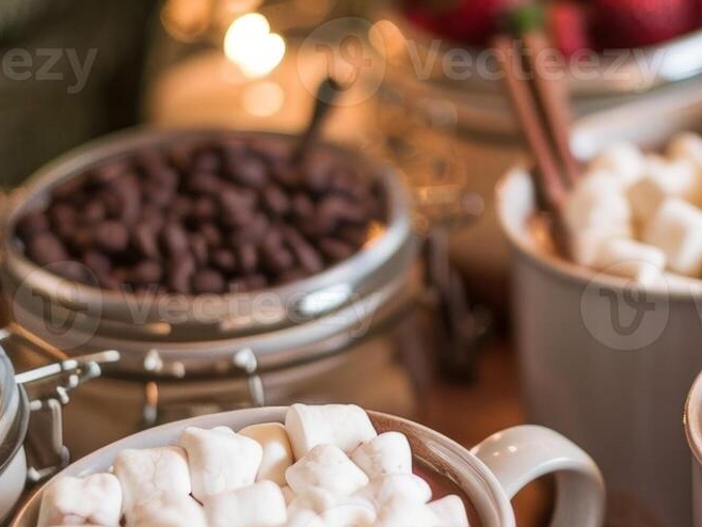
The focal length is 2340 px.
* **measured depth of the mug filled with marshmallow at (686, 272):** 53.1 cm
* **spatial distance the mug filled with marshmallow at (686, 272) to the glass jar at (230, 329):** 10.4 cm
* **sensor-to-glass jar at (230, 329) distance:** 53.1 cm
